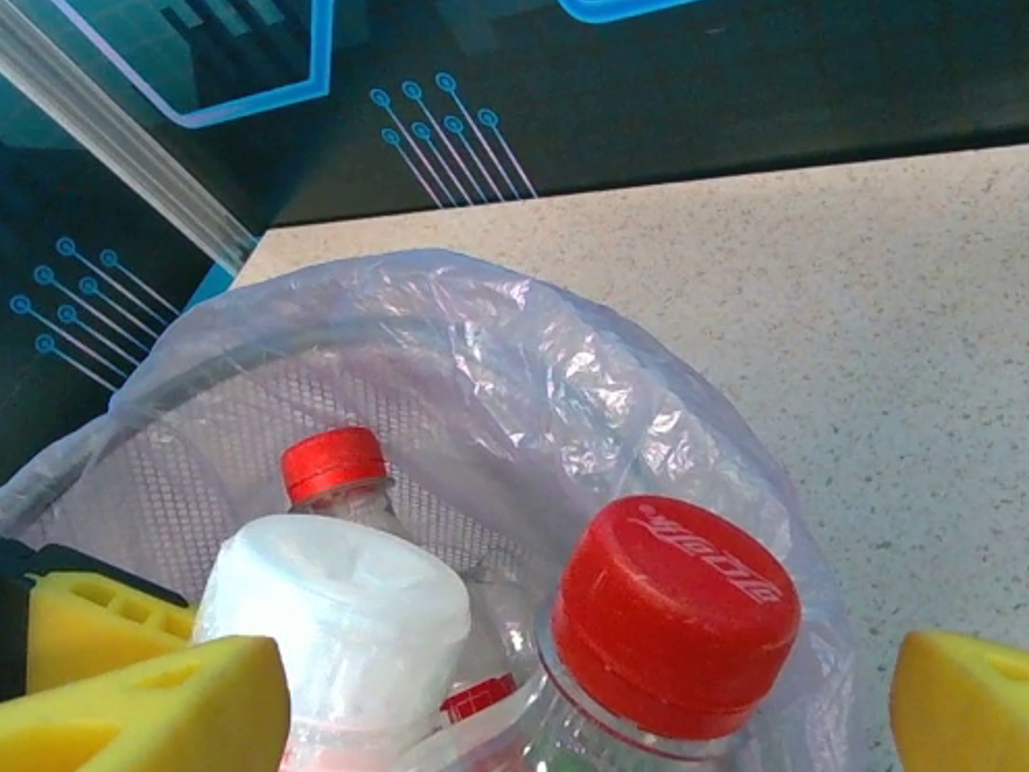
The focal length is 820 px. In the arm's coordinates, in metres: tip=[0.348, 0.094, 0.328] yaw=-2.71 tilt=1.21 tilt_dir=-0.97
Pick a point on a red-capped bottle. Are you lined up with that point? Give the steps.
Red-capped bottle: pixel (673, 619)
Where the gripper would land, going straight down: (628, 707)
Gap right in the image ≈ 0.010 m
Gap up in the image ≈ 0.007 m
Image right, in the arm's axes = (cos(yaw), sin(yaw)) = (cos(-2.71), sin(-2.71)) = (-0.908, -0.418)
Image up, in the arm's axes = (-sin(yaw), cos(yaw)) = (0.418, -0.908)
Move = gap right × image right + gap up × image up = 0.010 × (-0.908, -0.418) + 0.007 × (0.418, -0.908) = (-0.006, -0.011) m
New position = tip + move = (0.348, 0.094) + (-0.006, -0.011) = (0.342, 0.083) m
Distance to move = √((-0.006)² + (-0.011)²) = 0.013 m
Lined up (within 0.02 m)? 0.013 < 0.02, so yes
